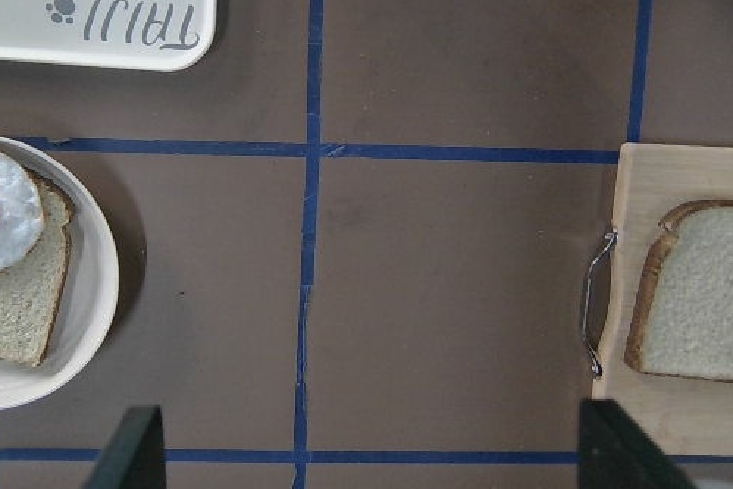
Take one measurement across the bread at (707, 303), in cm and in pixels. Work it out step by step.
Actual size ≈ 13.3 cm
Opposite edges: (696, 377), (723, 199)
Size in pixels = sqrt((723 - 696)^2 + (377 - 199)^2) = 180 px
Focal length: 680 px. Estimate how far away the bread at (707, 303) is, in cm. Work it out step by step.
Distance = focal length * actual size / size in pixels = 680 * 13.3 / 180 = 50.2 cm
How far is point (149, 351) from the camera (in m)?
0.510
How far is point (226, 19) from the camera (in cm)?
48.0
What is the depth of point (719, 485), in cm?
54.0
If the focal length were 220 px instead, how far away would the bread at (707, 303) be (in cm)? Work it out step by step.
Distance = focal length * actual size / size in pixels = 220 * 13.3 / 180 = 16.3 cm
